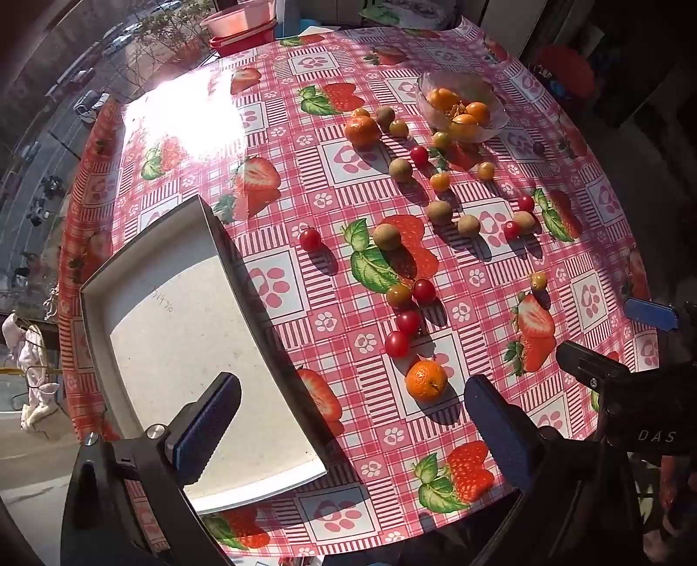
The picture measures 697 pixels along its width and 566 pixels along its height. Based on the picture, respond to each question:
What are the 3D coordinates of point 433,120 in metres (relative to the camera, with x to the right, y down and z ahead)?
(0.099, -0.213, 0.262)

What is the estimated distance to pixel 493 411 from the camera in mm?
80

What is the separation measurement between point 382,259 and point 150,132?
0.442m

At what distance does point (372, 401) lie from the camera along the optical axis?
0.233 metres

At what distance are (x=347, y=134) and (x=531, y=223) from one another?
0.228 metres

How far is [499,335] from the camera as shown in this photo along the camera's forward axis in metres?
0.244

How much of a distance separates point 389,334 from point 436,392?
0.228 ft

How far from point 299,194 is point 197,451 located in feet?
0.843

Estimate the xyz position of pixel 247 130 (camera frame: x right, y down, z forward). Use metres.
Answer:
(-0.136, -0.219, 0.284)

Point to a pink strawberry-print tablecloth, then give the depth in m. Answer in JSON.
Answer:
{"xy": [435, 435], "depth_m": 0.226}

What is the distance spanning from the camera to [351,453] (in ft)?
0.734

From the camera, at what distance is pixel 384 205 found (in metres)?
0.267

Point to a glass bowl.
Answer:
[427, 85]

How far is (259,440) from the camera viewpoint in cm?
22.1

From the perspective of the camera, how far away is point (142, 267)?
9.66 inches

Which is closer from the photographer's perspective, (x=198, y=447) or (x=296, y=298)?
(x=198, y=447)

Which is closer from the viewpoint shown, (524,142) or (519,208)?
(519,208)

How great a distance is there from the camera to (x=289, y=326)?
0.244m

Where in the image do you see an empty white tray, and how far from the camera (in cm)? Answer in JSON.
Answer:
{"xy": [196, 348], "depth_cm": 23.3}

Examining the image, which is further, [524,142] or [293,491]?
[524,142]
